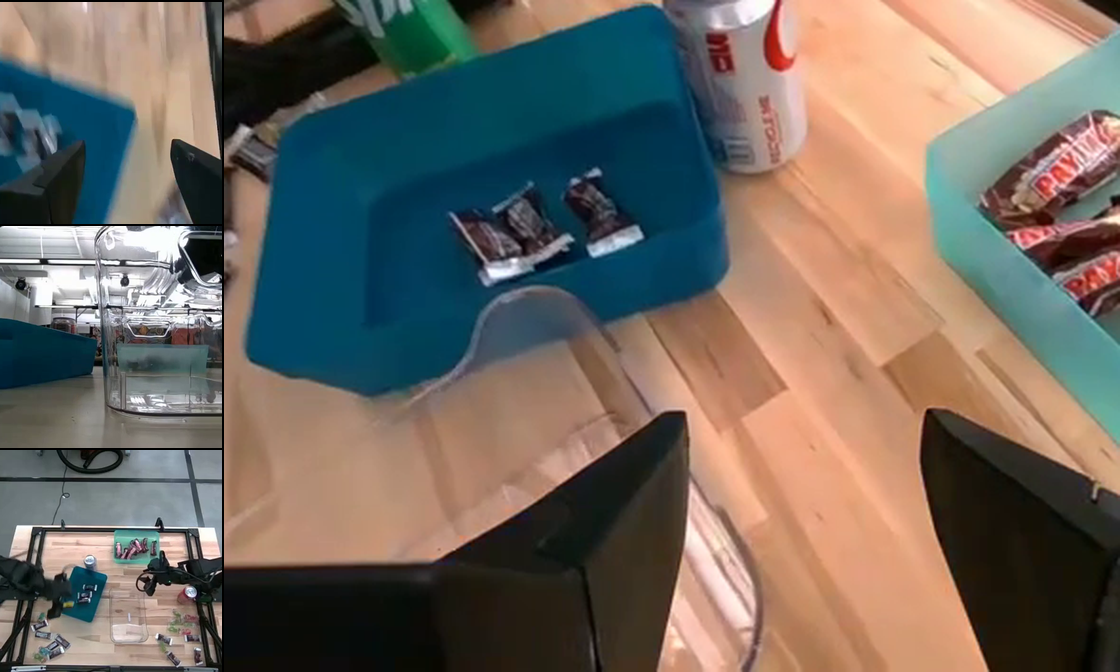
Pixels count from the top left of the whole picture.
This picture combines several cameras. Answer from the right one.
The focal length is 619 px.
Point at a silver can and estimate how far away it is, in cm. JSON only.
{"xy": [735, 75], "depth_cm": 31.6}
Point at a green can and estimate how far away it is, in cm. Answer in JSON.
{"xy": [403, 17], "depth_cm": 41.4}
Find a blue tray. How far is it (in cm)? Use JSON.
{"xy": [344, 272], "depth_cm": 38.7}
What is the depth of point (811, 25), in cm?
44.9
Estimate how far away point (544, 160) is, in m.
0.43
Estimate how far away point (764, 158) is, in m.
0.37
